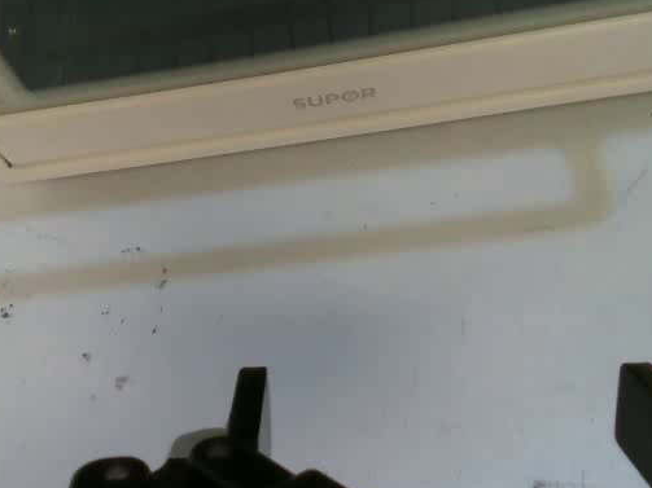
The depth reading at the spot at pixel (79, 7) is 38 centimetres.
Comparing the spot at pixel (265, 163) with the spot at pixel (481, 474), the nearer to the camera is the spot at pixel (481, 474).
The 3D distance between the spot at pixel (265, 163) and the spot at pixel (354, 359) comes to 14 centimetres.
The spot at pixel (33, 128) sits 42 centimetres from the camera.
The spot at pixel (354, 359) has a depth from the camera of 40 centimetres.
